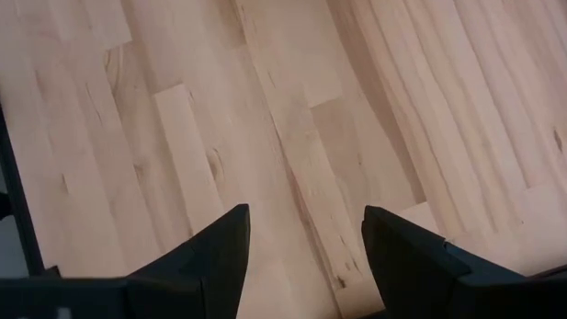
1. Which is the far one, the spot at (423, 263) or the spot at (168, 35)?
spot at (168, 35)
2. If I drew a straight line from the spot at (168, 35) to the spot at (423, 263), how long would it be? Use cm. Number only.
40.5
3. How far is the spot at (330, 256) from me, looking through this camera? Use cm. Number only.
34.4
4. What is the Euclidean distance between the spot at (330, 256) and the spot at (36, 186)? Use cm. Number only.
38.1
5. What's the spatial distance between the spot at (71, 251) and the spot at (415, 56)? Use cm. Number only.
48.7
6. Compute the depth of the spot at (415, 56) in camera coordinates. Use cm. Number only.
36.0
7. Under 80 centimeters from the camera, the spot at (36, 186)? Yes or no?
yes
